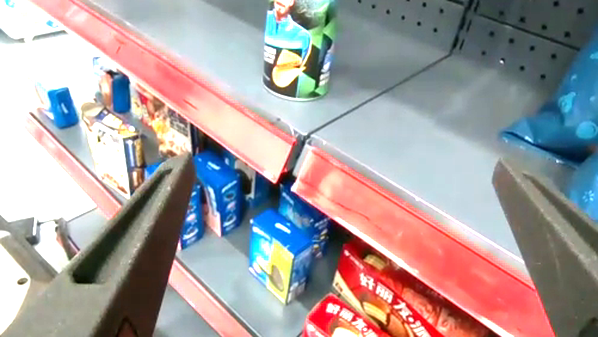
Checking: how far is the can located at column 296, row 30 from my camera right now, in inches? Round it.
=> 13
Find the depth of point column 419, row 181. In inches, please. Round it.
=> 12
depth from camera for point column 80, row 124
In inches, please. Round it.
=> 38
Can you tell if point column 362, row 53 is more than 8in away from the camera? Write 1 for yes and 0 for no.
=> 1
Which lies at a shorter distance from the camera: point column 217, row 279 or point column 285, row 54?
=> point column 285, row 54
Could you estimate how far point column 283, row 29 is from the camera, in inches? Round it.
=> 13
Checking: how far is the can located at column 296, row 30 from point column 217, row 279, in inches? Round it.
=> 19
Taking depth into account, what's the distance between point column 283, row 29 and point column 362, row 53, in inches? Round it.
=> 6
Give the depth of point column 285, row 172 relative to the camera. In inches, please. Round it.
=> 13
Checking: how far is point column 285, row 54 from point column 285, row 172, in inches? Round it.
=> 4
